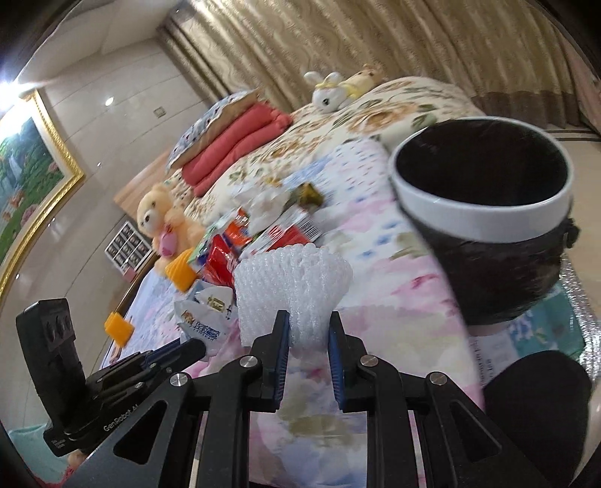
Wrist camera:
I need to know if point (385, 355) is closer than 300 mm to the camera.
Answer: Yes.
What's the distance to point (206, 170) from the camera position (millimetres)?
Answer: 980 mm.
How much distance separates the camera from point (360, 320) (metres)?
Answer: 0.159 m.
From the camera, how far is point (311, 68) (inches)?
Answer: 46.5 in.
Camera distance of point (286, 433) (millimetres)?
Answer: 122 mm.
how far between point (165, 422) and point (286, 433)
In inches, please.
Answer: 4.3 in.
